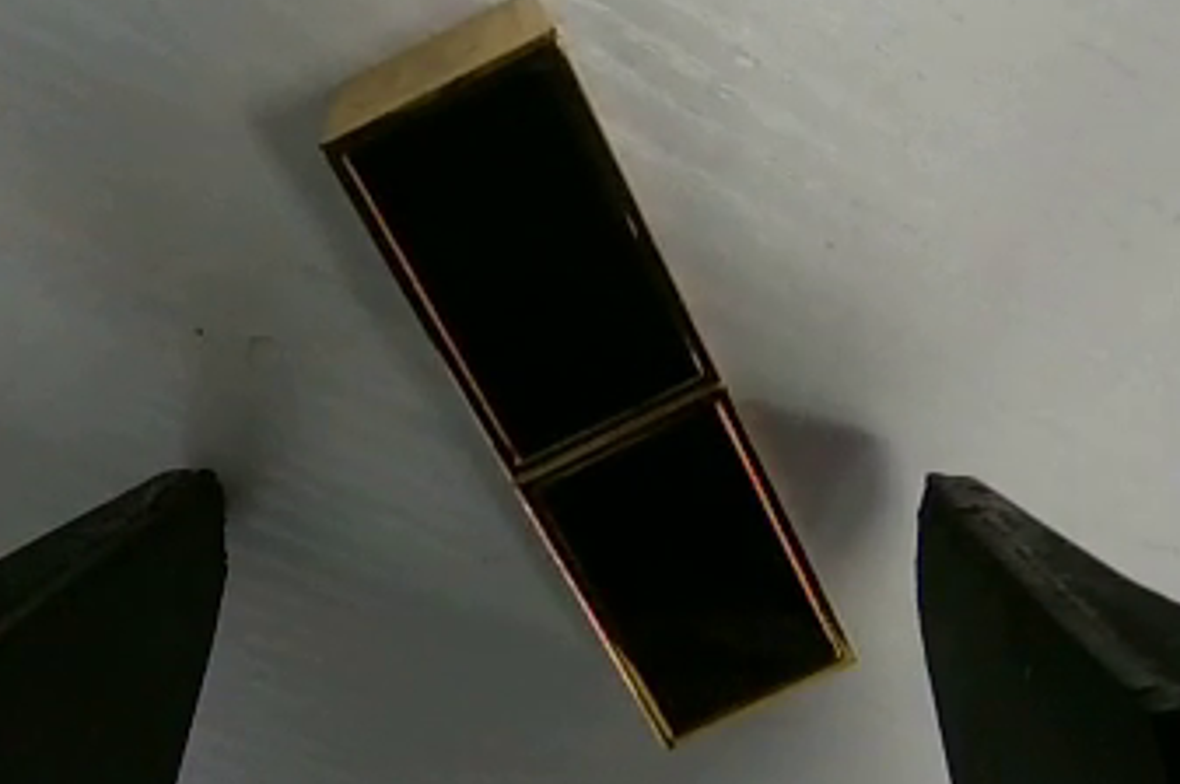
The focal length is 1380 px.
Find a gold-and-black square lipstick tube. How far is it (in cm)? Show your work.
Pixel: (470, 152)
Opposite edges: (484, 424), (693, 324)
Apparent span = sqrt((693 - 484)**2 + (424 - 324)**2) = 232 px
Actual span ~ 2.2 cm
Distance from the camera = focal length * actual span / apparent span = 1380 * 2.2 / 232 = 13.1 cm
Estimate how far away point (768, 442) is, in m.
0.159
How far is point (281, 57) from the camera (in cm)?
13.5
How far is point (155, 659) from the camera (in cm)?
12.9
